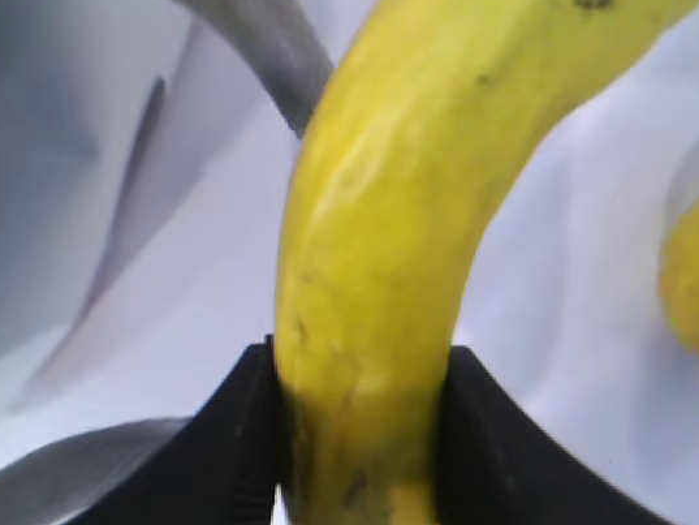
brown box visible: NO
